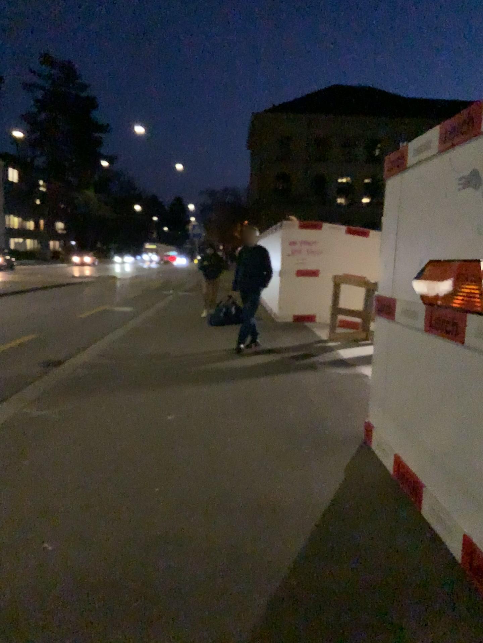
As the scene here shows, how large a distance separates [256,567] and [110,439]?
1.89 m

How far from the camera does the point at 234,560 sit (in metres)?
2.42

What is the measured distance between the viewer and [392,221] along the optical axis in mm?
3496

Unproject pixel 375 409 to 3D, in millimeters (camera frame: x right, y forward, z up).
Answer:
(920, 3707, -652)

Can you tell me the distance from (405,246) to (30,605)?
2802 mm

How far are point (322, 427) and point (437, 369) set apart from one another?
1720 millimetres

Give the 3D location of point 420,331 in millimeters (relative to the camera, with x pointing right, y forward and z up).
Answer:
(984, 2963, -94)

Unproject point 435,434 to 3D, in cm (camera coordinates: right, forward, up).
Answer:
(101, 281, -62)

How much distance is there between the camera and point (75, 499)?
299 cm

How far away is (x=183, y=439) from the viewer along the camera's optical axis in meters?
3.99

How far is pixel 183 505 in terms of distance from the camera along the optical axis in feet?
9.68

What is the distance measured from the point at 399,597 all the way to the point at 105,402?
11.0 feet

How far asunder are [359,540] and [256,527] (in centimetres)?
51

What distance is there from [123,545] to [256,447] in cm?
150

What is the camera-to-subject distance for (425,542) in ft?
8.55

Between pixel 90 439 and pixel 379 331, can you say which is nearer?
pixel 379 331

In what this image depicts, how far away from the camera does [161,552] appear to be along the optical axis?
2.47 meters

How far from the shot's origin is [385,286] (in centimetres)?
358

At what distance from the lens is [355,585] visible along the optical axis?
228 cm
